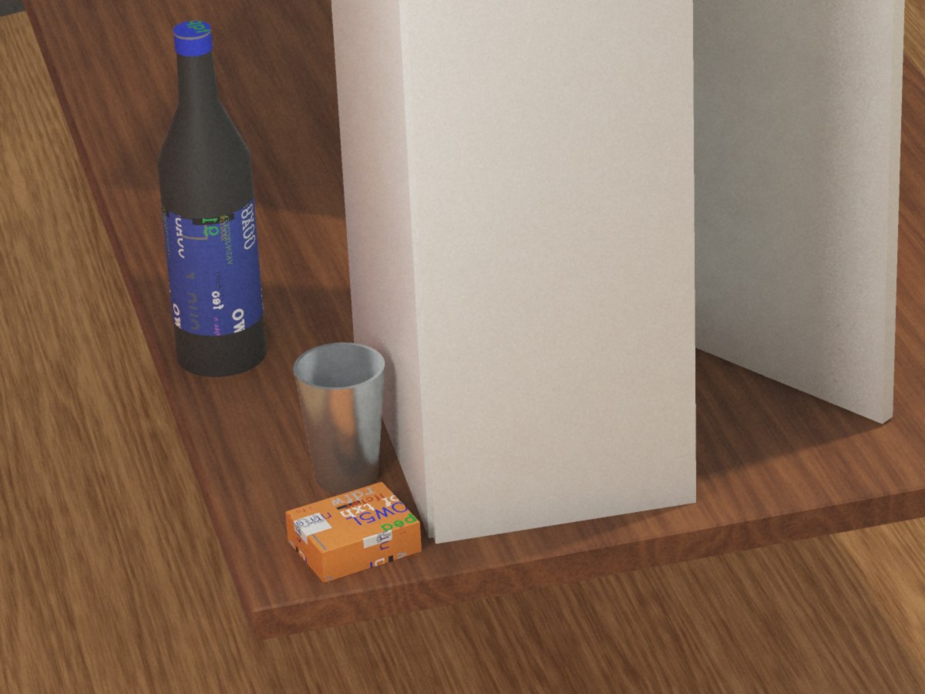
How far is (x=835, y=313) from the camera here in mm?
2656

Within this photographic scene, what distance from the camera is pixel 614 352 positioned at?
2.50m

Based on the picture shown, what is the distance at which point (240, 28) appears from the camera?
3.37 meters

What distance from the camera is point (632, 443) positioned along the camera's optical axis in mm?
2549

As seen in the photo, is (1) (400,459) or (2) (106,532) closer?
(1) (400,459)

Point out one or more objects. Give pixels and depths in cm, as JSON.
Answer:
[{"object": "bottle", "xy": [209, 222], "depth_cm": 270.7}]

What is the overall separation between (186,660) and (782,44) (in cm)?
124.8

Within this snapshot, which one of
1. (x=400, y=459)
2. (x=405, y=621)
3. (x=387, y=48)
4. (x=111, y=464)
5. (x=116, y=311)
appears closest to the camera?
(x=387, y=48)

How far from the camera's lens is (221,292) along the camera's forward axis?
8.993 ft

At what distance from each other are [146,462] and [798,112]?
1476 mm

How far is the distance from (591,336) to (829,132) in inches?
10.24

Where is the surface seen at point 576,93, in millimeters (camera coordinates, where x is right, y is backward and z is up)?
(82, -2389, 181)

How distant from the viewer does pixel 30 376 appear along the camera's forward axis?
160.24 inches

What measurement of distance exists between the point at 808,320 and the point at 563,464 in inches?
10.50

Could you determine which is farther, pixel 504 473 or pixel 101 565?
pixel 101 565

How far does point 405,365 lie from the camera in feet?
8.36

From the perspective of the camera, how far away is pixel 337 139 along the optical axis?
10.326 ft

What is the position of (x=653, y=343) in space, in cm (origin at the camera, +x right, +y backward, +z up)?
(14.3, -250.8, 0.3)
